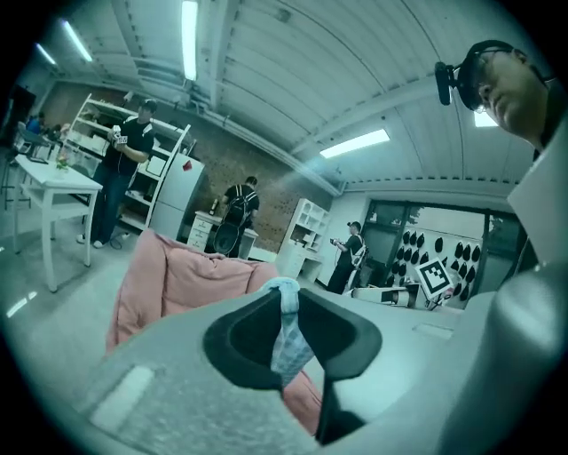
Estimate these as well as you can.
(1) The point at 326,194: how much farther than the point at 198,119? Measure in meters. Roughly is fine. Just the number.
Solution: 1.7
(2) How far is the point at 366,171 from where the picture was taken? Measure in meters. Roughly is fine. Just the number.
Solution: 2.6
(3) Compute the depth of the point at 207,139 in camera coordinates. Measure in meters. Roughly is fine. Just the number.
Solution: 2.3
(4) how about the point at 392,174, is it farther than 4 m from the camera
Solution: no
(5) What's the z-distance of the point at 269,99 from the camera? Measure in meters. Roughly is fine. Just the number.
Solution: 1.7
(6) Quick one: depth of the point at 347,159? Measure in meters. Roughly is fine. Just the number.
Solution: 2.5
